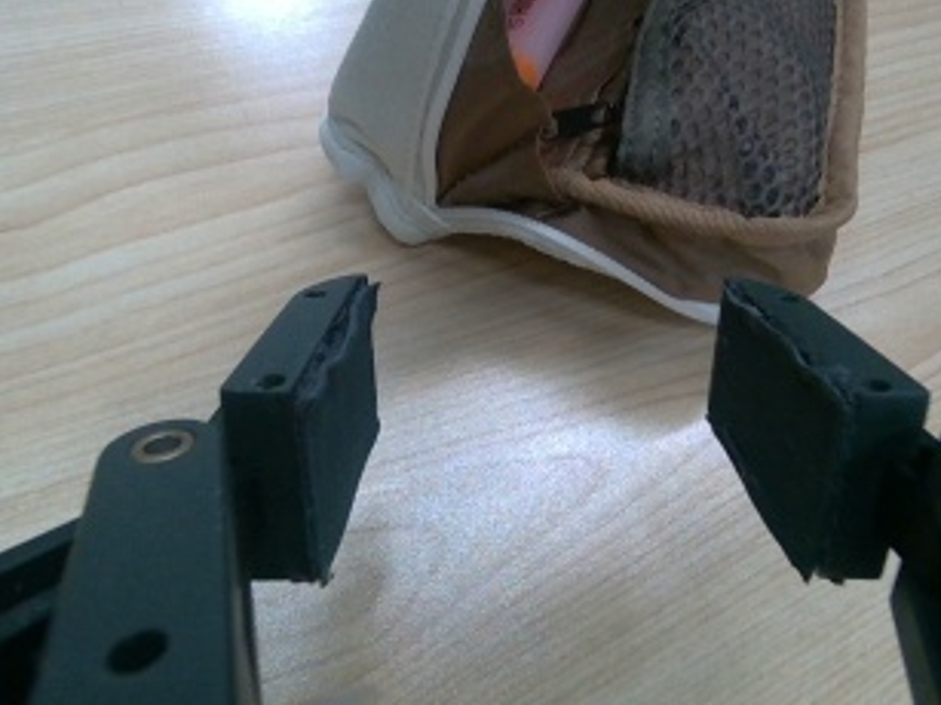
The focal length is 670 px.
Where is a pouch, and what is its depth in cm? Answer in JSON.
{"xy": [663, 167], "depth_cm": 13.6}
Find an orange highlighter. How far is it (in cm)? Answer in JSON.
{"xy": [544, 22], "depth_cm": 14.0}
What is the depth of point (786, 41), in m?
0.164
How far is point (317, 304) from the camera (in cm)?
9.5
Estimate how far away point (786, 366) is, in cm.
8.5
